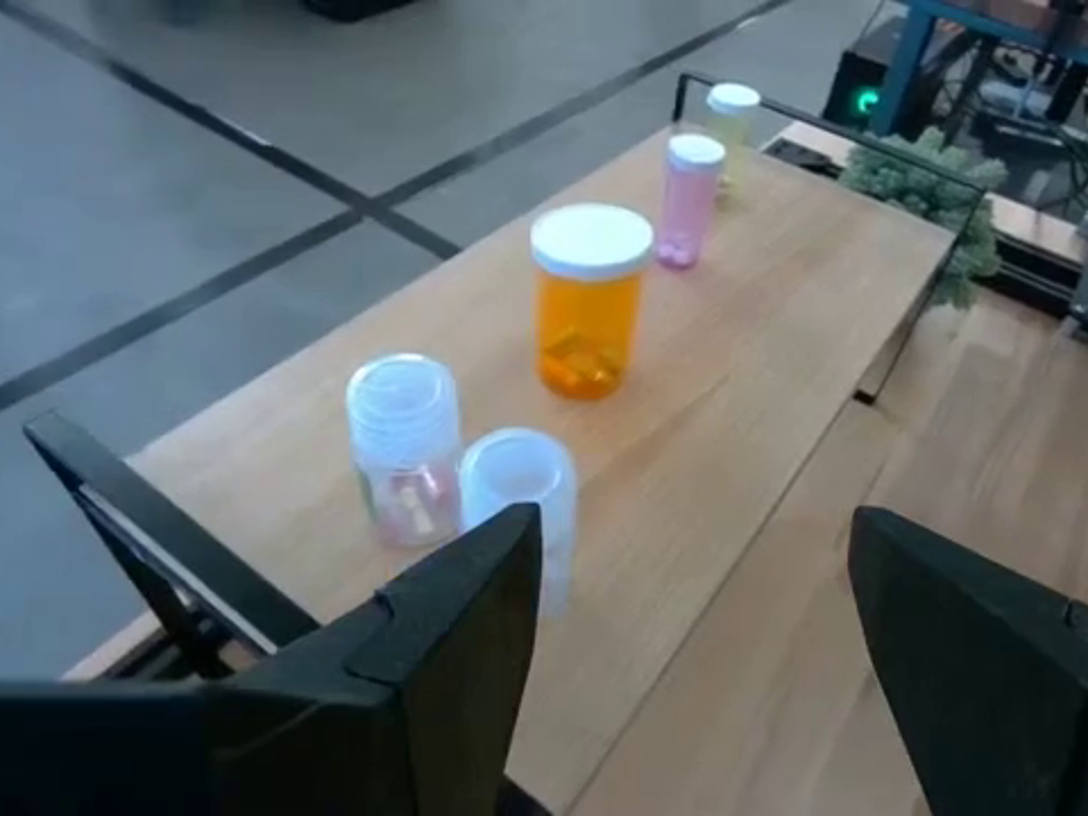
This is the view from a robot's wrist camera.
If your eyes travel down the frame, which of the pale yellow bottle at pixel (733, 100) or the white-capped orange medicine bottle at pixel (590, 239) is the final one they meet? The white-capped orange medicine bottle
If the arm drove the camera straight at either of the white-capped orange medicine bottle at pixel (590, 239) or the pale yellow bottle at pixel (733, 100) at the same speed, which would leave less time to stop before impact? The white-capped orange medicine bottle
